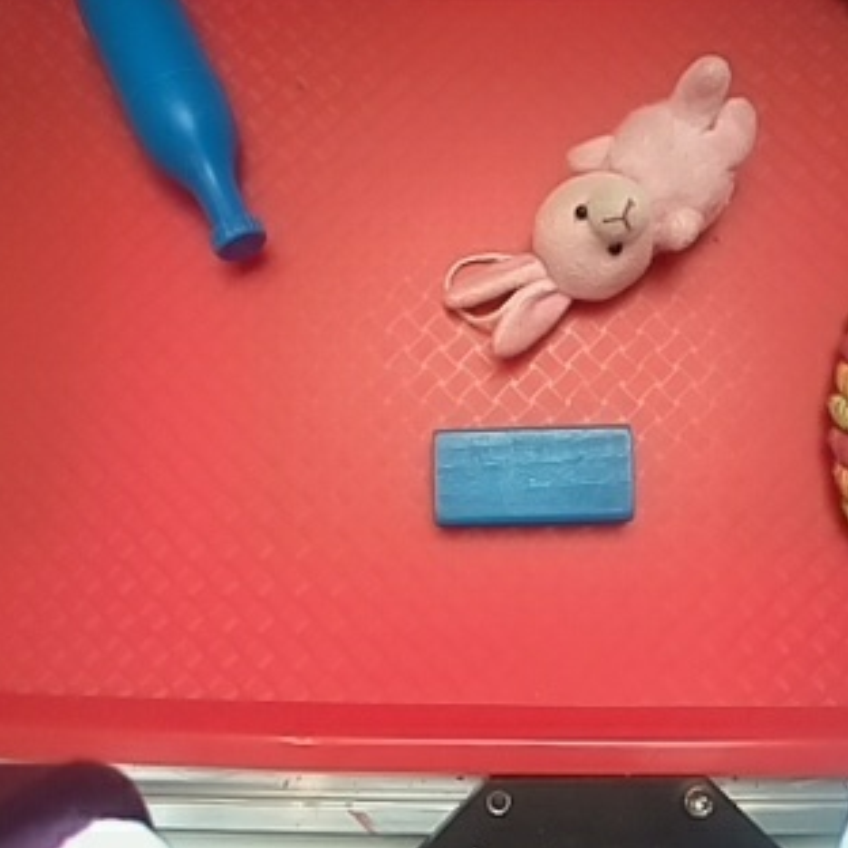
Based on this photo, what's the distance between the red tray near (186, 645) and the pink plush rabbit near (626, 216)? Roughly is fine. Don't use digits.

One hundred ninety-nine millimetres.

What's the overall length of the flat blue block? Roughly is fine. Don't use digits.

Sixty-four millimetres.

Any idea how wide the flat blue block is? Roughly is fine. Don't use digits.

Thirty-one millimetres.

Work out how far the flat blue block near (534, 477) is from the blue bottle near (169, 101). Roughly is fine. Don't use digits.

One hundred seventy-four millimetres.

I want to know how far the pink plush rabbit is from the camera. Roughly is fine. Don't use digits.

Two hundred seventy-six millimetres.

